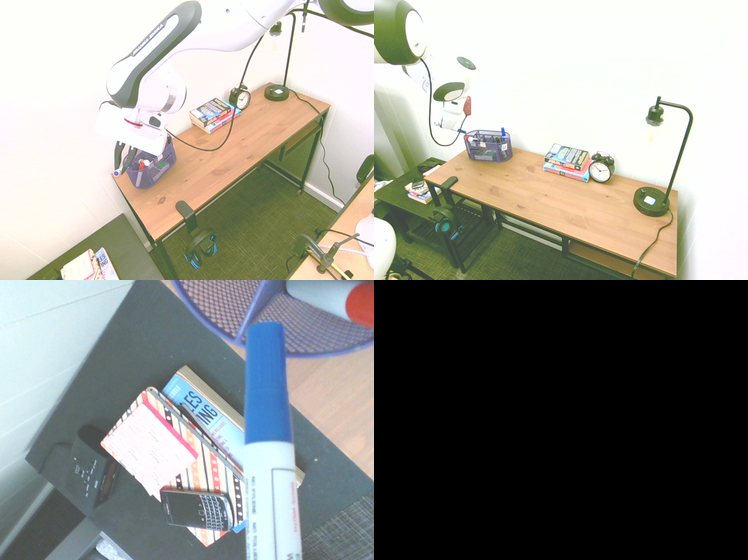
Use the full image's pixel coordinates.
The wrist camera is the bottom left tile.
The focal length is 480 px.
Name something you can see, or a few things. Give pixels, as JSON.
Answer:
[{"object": "blue cap", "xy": [268, 399]}]

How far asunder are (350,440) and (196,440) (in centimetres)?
33.2

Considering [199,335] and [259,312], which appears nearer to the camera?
[259,312]

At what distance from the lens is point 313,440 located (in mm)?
629

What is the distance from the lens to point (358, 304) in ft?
0.54

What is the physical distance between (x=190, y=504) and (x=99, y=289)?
30.5cm

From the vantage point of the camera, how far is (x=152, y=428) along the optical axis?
2.055 feet

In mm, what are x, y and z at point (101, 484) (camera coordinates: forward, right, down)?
(722, -130, 97)

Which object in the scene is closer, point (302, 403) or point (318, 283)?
point (318, 283)

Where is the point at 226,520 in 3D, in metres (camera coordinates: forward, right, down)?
(0.645, 0.053, 0.135)

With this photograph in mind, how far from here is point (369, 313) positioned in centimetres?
15.6

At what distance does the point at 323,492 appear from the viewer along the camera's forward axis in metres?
0.65

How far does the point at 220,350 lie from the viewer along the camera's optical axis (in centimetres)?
62.2

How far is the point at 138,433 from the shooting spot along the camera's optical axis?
2.095ft

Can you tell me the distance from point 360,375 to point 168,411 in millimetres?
355

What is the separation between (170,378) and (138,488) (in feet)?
0.67

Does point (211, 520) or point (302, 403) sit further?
point (211, 520)

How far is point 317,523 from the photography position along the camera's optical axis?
67.7 centimetres
